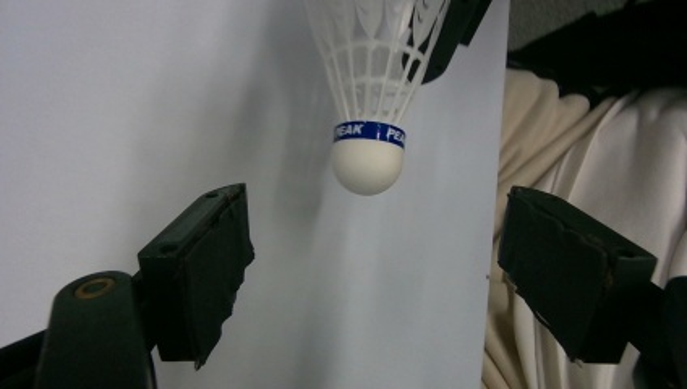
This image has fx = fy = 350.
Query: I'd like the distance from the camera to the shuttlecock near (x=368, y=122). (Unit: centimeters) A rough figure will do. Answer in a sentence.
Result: It's about 12 cm away.
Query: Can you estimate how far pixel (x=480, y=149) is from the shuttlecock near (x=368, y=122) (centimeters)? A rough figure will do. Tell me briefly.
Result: About 13 cm, straight-line.
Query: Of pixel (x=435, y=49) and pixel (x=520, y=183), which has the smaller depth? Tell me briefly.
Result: Going with pixel (x=435, y=49).
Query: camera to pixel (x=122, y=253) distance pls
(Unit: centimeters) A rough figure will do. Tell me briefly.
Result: Somewhere near 19 cm.
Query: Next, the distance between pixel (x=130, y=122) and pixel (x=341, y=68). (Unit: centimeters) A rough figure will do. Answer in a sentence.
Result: I get 15 cm.
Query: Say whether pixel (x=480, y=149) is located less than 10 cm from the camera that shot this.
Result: no
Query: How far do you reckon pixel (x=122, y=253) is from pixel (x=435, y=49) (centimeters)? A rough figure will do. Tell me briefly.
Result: Just about 19 cm.
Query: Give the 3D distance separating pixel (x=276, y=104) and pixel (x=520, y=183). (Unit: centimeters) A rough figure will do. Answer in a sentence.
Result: They're about 20 cm apart.
